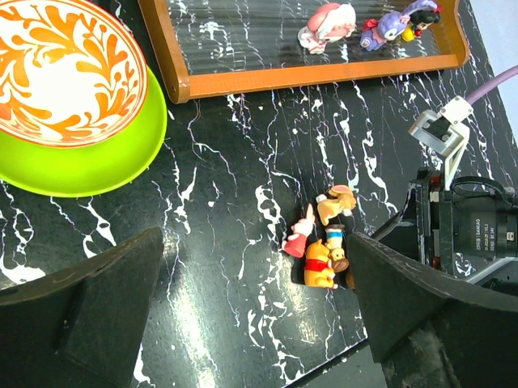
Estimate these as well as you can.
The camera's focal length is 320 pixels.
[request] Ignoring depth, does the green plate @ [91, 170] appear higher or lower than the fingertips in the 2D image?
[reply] higher
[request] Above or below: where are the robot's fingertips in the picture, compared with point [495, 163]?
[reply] below
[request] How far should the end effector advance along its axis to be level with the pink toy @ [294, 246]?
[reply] 8.8 cm
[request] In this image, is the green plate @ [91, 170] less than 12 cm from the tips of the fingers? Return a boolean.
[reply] false
